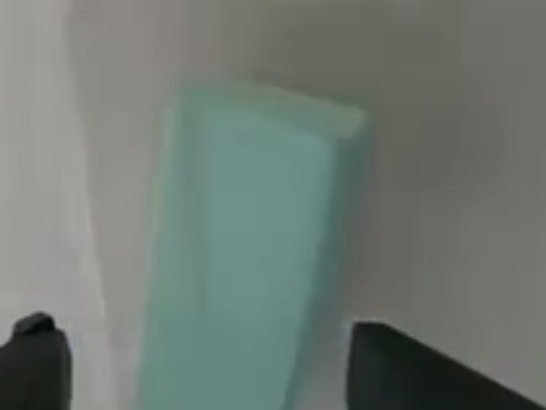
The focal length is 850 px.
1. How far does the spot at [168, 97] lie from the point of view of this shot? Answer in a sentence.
From the viewpoint of this photo, the spot at [168, 97] is 15.9 cm away.
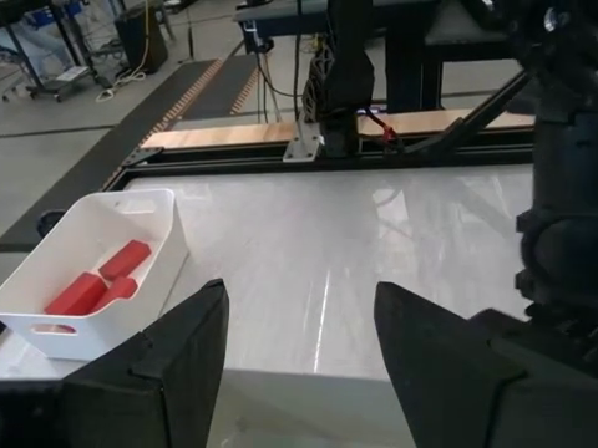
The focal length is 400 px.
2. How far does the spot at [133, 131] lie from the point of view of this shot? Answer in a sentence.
From the viewpoint of this photo, the spot at [133, 131] is 291.1 cm away.
